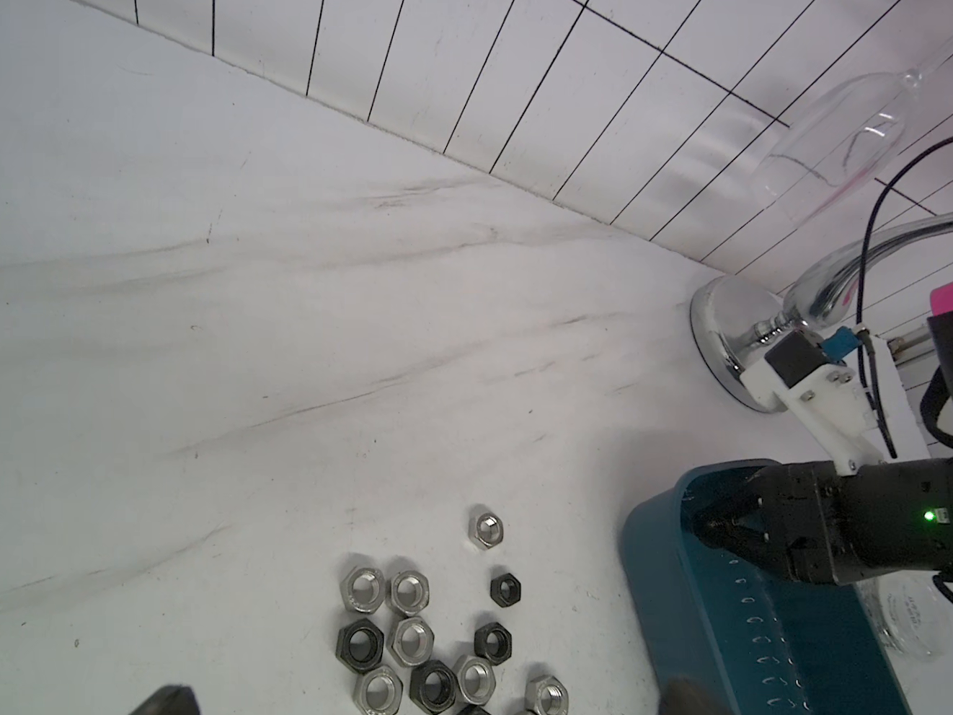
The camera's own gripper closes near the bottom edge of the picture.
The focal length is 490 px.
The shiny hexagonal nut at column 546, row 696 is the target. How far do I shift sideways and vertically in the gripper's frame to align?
right 3.4 in, down 7.4 in
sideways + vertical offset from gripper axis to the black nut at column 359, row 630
left 1.1 in, down 4.9 in
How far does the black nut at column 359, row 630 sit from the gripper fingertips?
7.0 in
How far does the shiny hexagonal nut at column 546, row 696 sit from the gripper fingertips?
9.8 in
